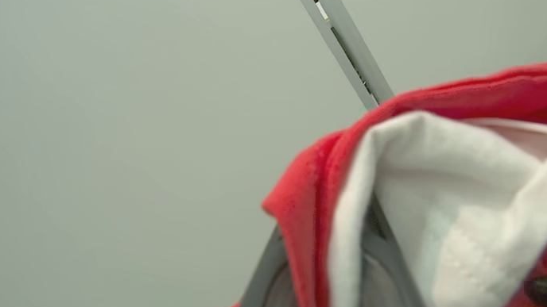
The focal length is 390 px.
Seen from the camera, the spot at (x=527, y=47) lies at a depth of 98 centimetres.
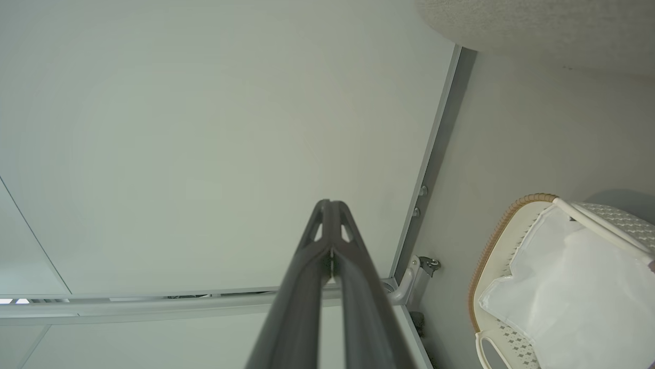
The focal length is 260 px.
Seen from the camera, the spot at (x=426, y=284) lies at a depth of 94 centimetres.
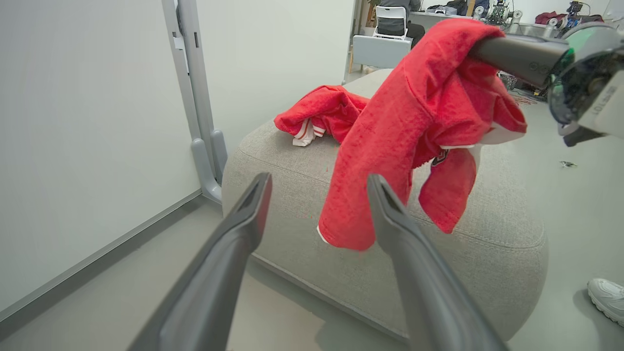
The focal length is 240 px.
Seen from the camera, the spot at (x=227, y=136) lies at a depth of 79 centimetres.
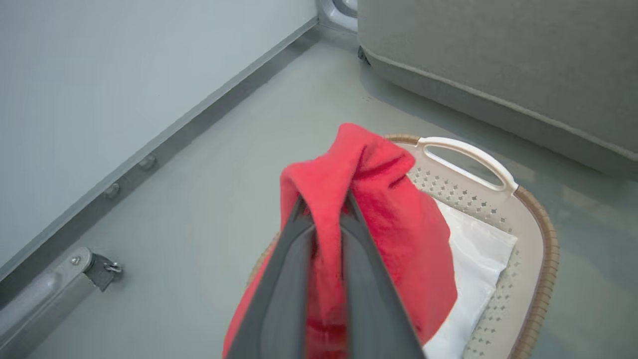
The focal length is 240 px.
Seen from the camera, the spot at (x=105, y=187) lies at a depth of 49 centimetres.
